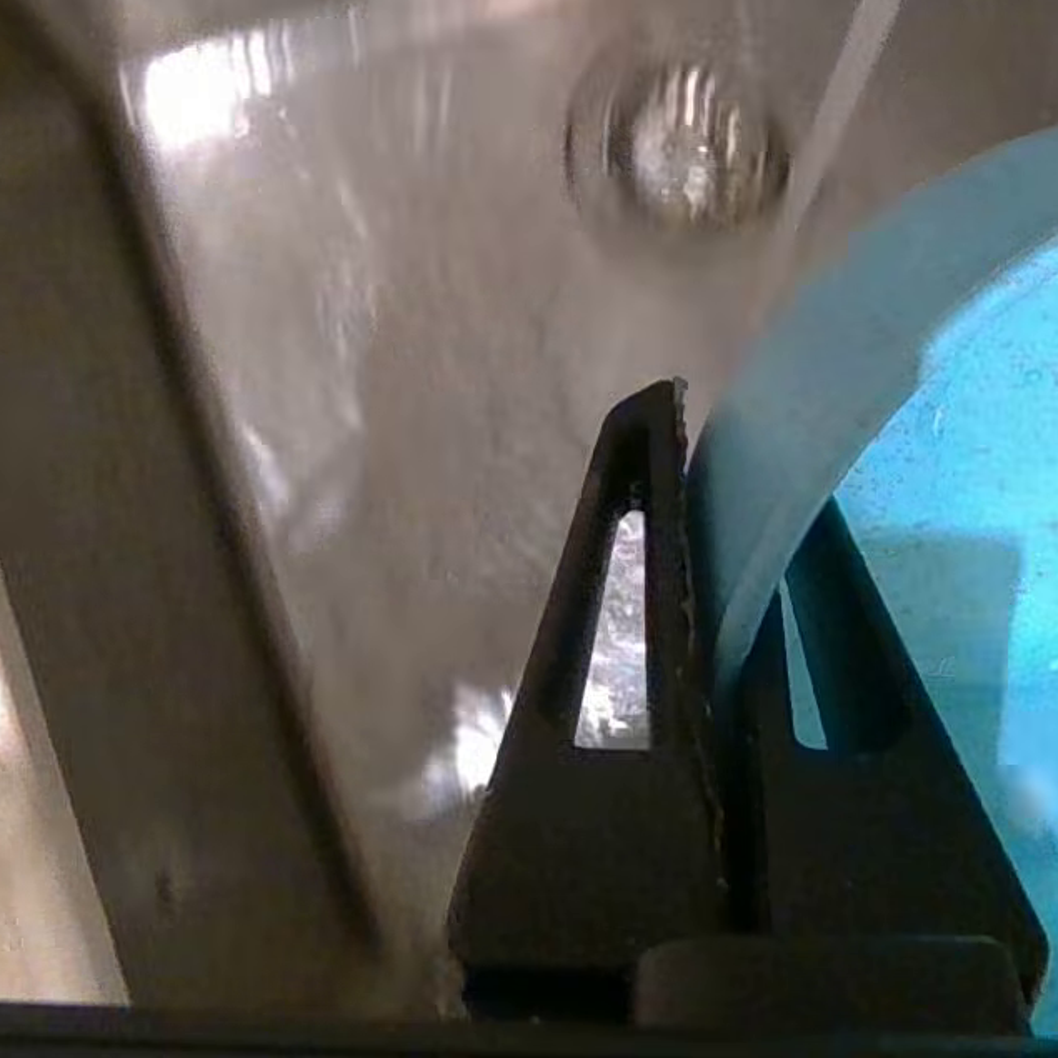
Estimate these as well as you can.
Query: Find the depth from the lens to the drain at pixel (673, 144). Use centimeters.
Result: About 46.6 cm from the camera.
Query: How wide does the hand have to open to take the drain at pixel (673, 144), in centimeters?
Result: Around 9.2 cm across.
